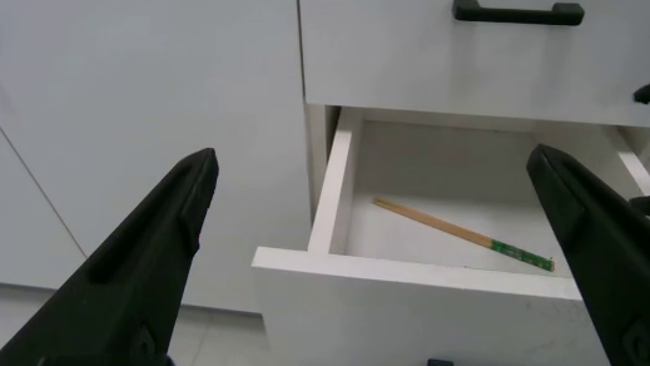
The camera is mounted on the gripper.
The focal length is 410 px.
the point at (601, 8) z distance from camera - 12.8 inches.
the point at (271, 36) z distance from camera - 15.1 inches.
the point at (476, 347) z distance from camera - 12.0 inches.
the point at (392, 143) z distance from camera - 25.0 inches.
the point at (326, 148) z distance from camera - 18.0 inches.
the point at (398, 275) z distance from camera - 10.6 inches.
